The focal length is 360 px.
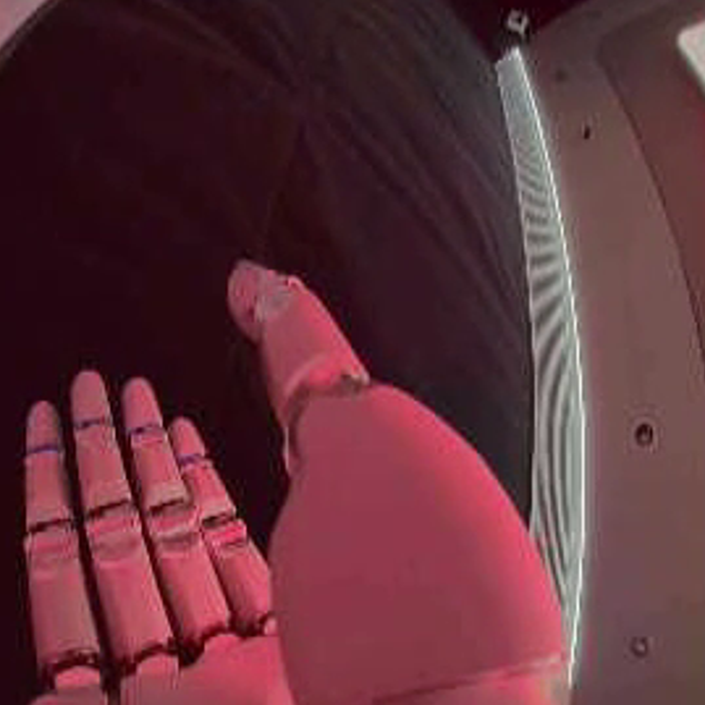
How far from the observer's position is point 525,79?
215.1cm

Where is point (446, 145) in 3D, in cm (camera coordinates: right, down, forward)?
(39.7, -68.7, 138.3)

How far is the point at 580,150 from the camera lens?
1.773 meters

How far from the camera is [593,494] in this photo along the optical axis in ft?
4.507

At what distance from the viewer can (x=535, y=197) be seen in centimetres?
191.7

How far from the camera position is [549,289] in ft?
5.666

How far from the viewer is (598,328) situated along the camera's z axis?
5.047ft

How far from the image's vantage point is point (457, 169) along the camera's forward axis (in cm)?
141.2

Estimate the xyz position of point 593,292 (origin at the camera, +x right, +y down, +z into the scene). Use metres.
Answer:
(1.217, -0.280, 1.596)

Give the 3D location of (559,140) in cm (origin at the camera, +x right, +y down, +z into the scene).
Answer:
(127.4, -106.6, 189.7)

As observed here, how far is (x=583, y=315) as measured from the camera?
1.616 m

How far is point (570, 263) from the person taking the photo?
172.5cm
